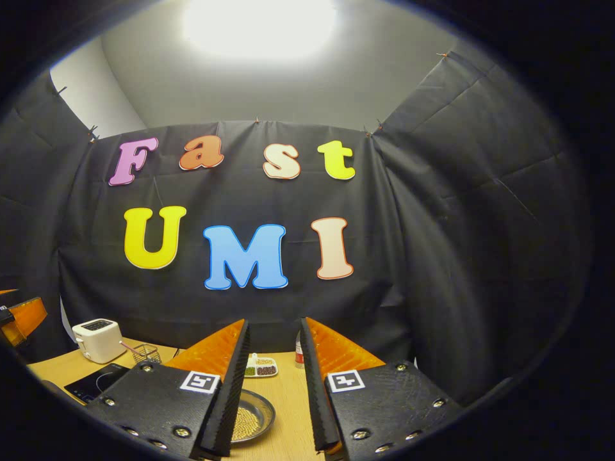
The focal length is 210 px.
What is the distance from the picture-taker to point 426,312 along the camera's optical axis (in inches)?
26.48

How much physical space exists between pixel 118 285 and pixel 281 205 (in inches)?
35.63

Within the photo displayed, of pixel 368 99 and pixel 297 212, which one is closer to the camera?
pixel 297 212

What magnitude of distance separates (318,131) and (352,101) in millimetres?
1674

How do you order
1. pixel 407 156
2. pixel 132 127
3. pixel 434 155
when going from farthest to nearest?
1. pixel 132 127
2. pixel 407 156
3. pixel 434 155

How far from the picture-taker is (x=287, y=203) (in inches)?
35.93

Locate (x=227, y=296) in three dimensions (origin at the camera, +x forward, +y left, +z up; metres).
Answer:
(0.759, 0.323, -0.310)

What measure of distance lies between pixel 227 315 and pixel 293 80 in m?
2.601

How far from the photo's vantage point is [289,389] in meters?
0.467

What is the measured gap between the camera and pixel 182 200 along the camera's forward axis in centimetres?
79.5

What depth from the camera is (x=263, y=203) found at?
34.87 inches

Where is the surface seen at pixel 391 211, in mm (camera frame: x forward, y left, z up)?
(943, -415, 104)

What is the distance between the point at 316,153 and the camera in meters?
1.036

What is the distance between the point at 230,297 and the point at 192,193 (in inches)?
21.93

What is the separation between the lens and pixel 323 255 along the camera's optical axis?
0.885 meters

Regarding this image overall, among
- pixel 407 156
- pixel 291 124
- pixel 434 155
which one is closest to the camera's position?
pixel 434 155

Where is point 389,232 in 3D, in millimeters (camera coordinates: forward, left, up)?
(922, -390, -10)

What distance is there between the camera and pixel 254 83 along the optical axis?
1776 millimetres

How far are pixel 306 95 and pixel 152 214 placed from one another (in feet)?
7.720

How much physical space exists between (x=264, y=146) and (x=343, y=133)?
1.704 ft

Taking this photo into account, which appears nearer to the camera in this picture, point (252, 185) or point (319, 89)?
point (252, 185)

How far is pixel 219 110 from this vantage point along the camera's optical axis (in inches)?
83.65
